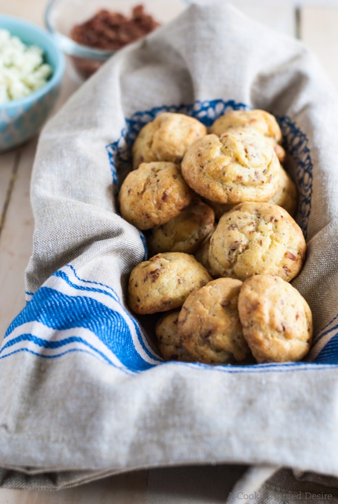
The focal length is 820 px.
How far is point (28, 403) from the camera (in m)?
0.413
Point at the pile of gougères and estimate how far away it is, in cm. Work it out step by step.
Position in the image: (216, 240)
Edge pixels: (193, 118), (244, 363)
Size in pixels = sqrt((244 - 193)**2 + (363 - 118)**2) = 250 px
Actual size ~ 14.5 cm
Depth = focal length * actual size / size in pixels = 820 * 14.5 / 250 = 47.6 cm
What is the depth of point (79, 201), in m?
0.495
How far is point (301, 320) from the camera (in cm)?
43.7
